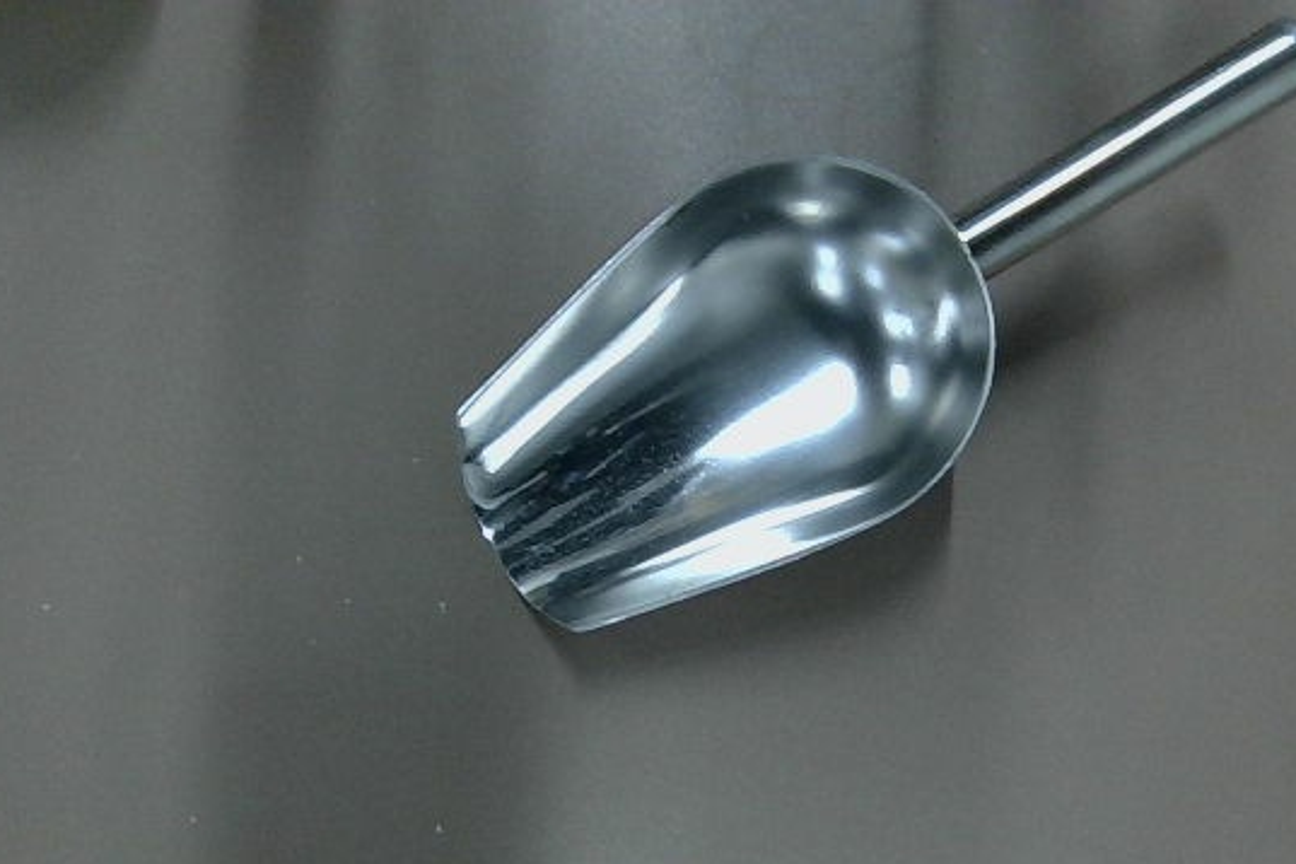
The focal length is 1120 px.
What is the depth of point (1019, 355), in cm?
31.8
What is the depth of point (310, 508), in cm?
32.1
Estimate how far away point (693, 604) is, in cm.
31.6
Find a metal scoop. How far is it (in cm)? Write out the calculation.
Pixel: (763, 380)
Edges: (848, 163), (962, 448)
Apparent span = √((962 - 848)² + (448 - 163)²) = 307 px
Physical span ≈ 7.7 cm
Distance from the camera = focal length · physical span / apparent span = 1120 · 7.7 / 307 = 28.1 cm
